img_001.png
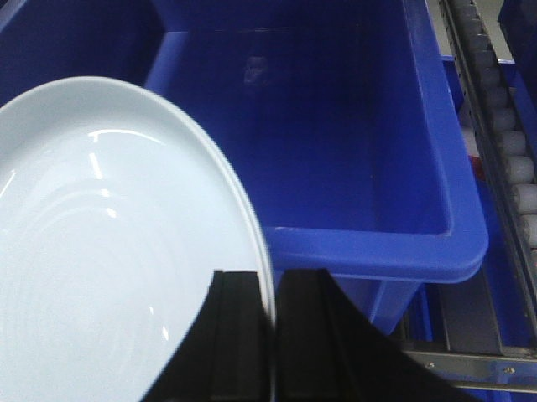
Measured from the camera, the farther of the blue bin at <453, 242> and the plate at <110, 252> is the blue bin.
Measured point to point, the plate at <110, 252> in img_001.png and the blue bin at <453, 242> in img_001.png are 5.8 inches apart.
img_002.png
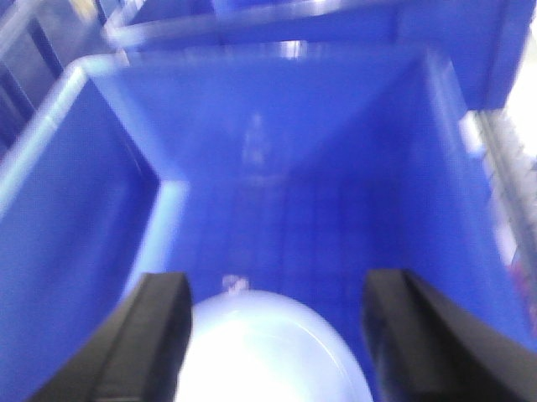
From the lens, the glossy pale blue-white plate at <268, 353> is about 13.7 inches away.
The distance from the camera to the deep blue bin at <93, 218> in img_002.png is 16.8 inches.
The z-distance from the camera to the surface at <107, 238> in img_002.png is 17.6 inches.
